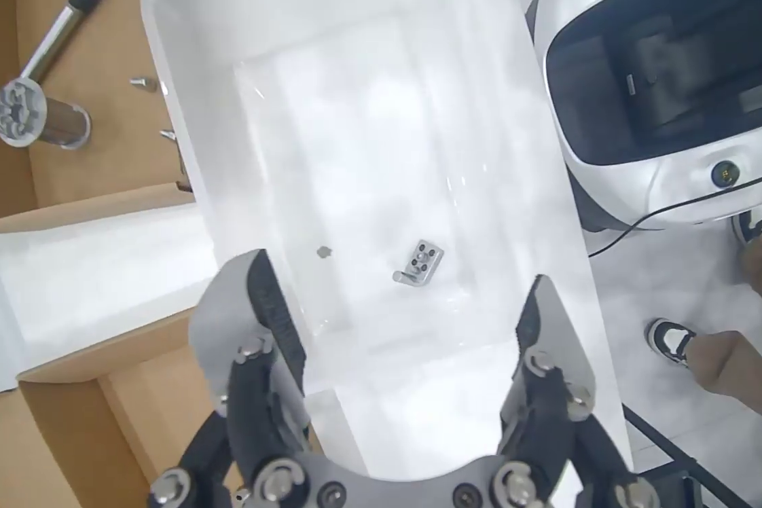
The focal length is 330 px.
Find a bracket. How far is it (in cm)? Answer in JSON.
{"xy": [418, 263], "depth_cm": 30.4}
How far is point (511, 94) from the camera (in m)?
0.28
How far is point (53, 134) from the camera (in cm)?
25.4
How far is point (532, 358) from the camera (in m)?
0.09
